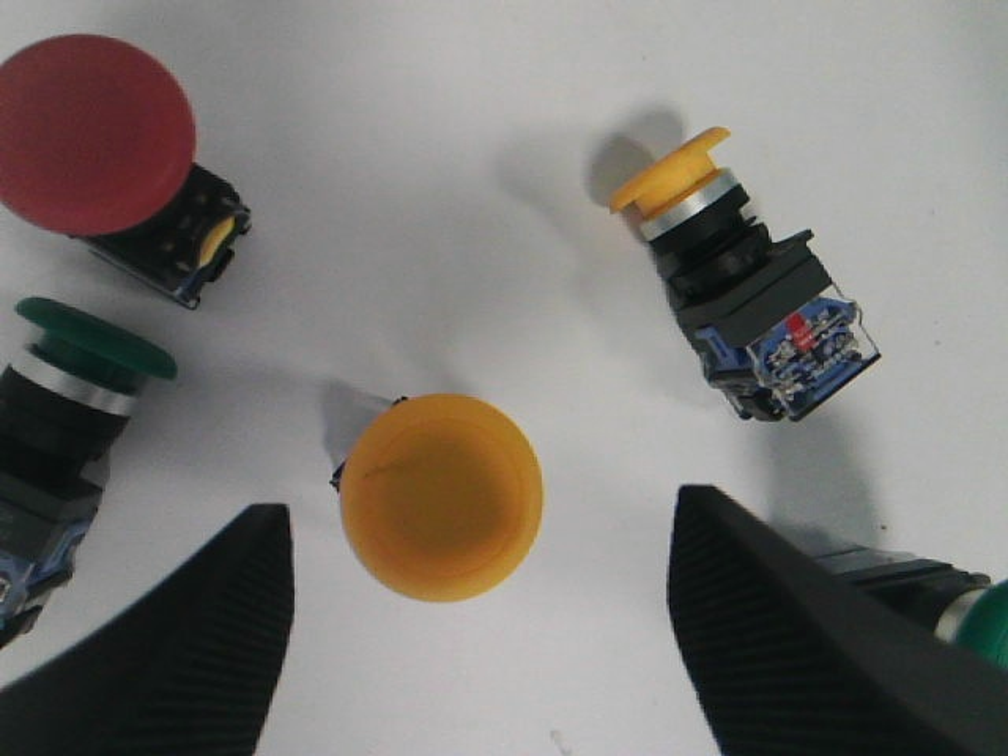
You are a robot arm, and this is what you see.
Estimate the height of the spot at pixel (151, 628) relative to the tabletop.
13.7 cm
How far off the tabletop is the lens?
22.6 cm
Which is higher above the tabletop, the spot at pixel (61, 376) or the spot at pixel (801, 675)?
the spot at pixel (801, 675)
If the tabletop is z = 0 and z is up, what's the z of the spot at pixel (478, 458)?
7.7 cm
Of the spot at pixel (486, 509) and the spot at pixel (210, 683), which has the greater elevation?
the spot at pixel (210, 683)
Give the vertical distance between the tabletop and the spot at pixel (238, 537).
11.8 cm
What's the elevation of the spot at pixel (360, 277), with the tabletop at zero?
0.0 cm
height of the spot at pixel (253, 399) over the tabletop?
0.0 cm
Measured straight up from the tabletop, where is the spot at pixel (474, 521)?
7.8 cm
